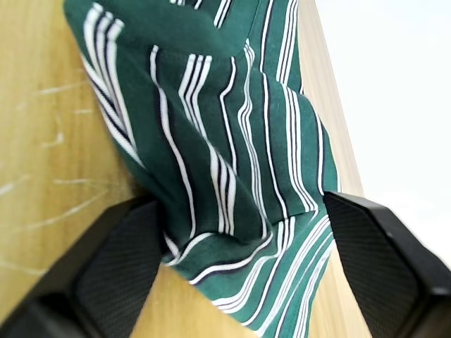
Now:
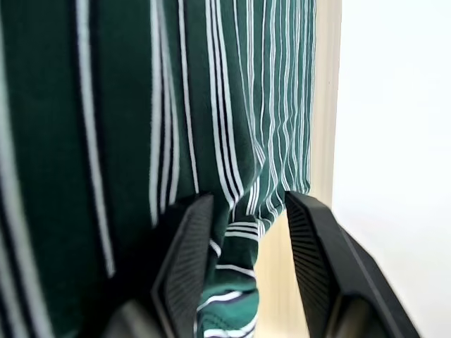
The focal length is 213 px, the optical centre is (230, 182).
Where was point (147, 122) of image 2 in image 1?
moved
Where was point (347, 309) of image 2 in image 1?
on the gripper
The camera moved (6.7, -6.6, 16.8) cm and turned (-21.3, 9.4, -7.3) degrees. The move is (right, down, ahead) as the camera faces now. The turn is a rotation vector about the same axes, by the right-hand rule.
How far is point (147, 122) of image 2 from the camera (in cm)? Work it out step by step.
In image 1: it moved, so can't triangulate
Depth by eye ≈ 6.9 cm
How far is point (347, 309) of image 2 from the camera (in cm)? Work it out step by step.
In image 1: it moves with the camera, so can't triangulate
Depth by eye ≈ 5.4 cm
